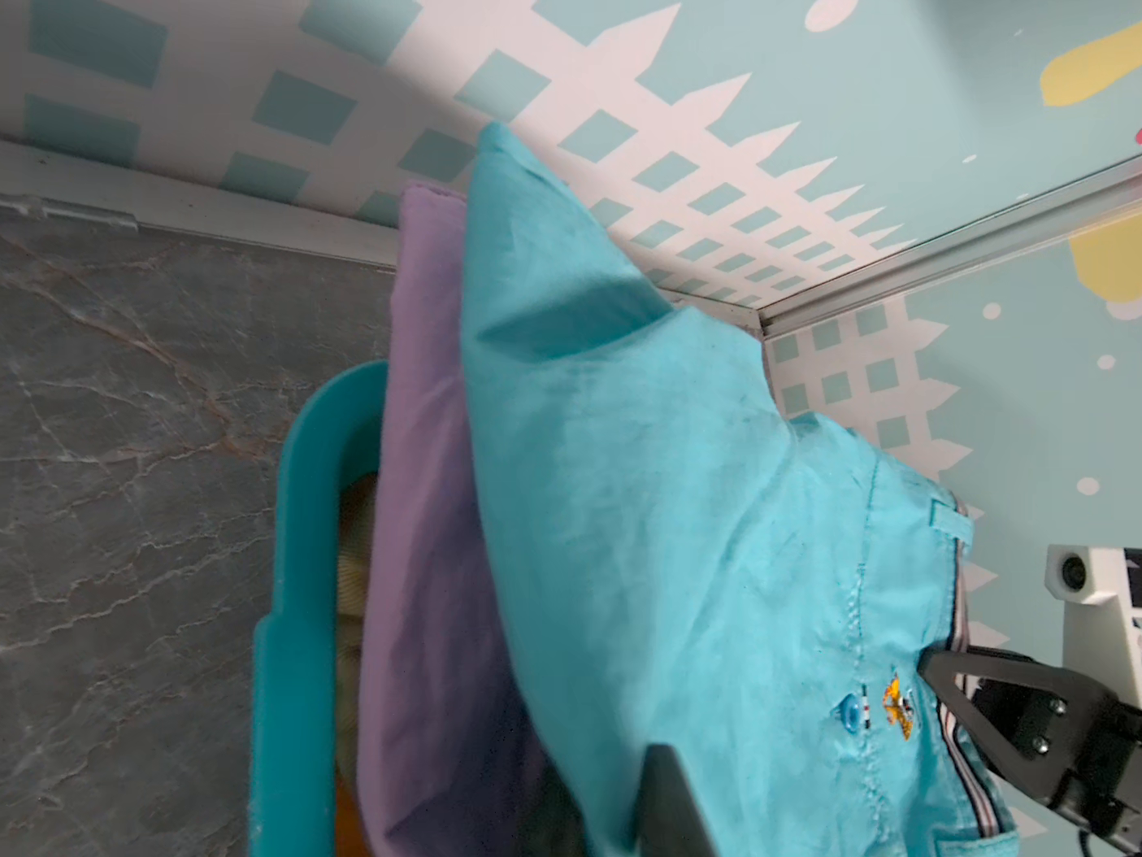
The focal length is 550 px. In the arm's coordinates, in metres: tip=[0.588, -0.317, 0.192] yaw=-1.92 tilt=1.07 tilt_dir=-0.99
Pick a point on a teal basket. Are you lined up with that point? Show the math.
Teal basket: pixel (331, 445)
Where the gripper would land if lowered vertically: (264, 719)
Gap right in the picture ≈ -0.031 m, after correcting for the viewing angle (in raw pixels, the point is right of the landing spot)
Gap up in the picture ≈ 0.067 m
Picture right, in the arm's axes = (cos(yaw), sin(yaw)) = (cos(-1.92), sin(-1.92)) = (-0.342, -0.940)
Picture up, in the arm's axes = (-sin(yaw), cos(yaw)) = (0.940, -0.342)
Move = gap right × picture right + gap up × picture up = -0.031 × (-0.342, -0.940) + 0.067 × (0.940, -0.342) = (0.074, 0.006) m
New position = tip + move = (0.588, -0.317) + (0.074, 0.006) = (0.662, -0.311) m
Length of the move = √(0.074² + 0.006²) = 0.074 m
Lined up (within 0.02 m)? 0.074 ≥ 0.02, so no
